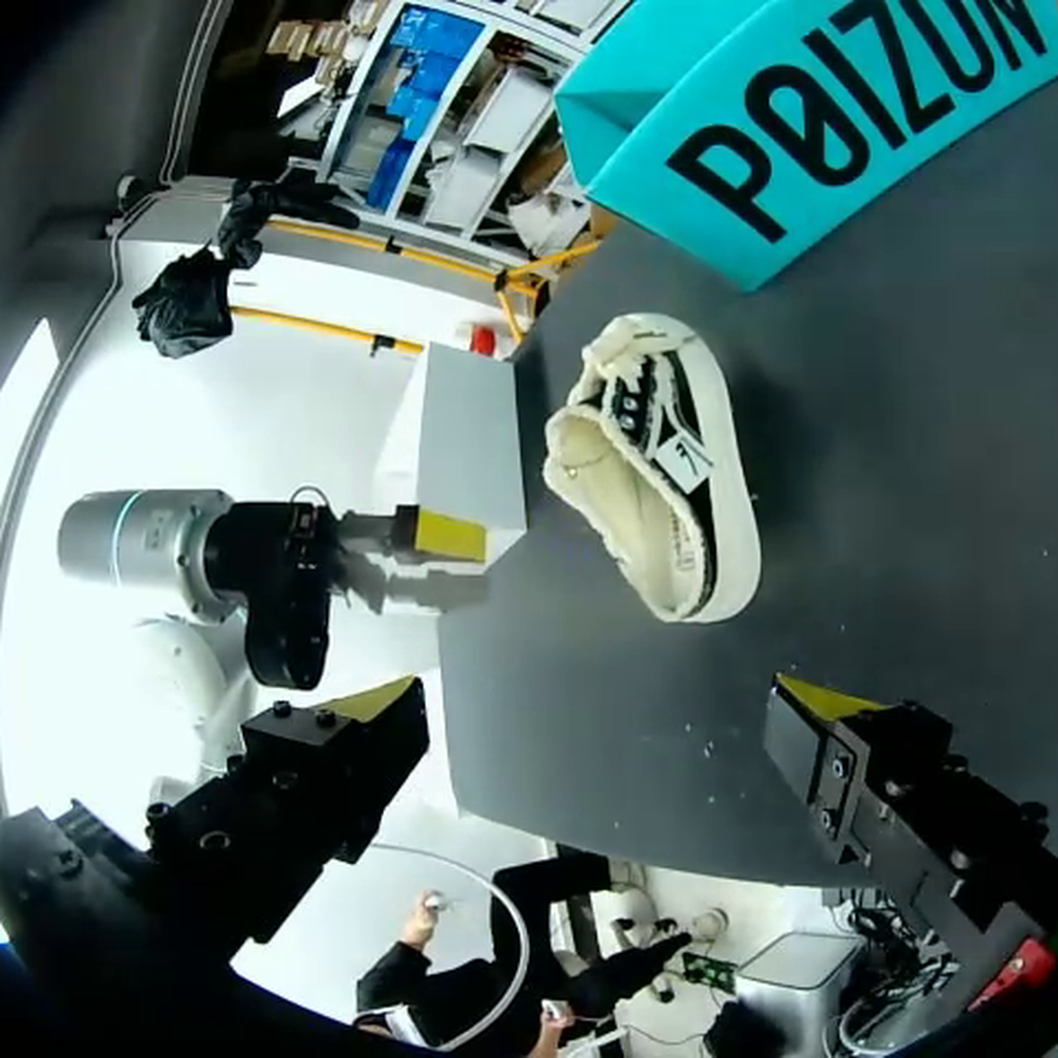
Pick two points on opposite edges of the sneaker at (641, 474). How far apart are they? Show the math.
True span ≈ 12.9 cm
Edges: (553, 494), (739, 453)
Span in the image = √((739 - 553)² + (494 - 453)²) = 190 px
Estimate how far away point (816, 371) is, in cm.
26.3
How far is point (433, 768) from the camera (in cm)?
136.5
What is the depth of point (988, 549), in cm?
16.7
